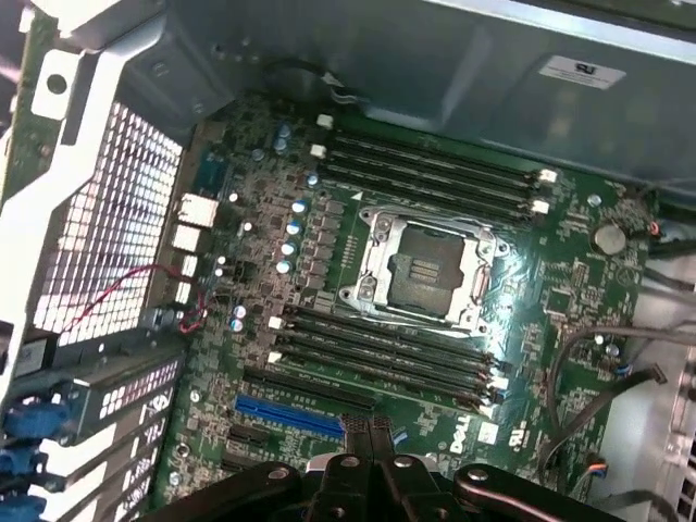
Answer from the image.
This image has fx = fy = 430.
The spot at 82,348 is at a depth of 20.5 centimeters.
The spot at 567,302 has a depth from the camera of 28.6 centimeters.
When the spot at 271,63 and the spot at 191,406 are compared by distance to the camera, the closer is the spot at 271,63.
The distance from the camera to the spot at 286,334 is 28.3 centimeters.
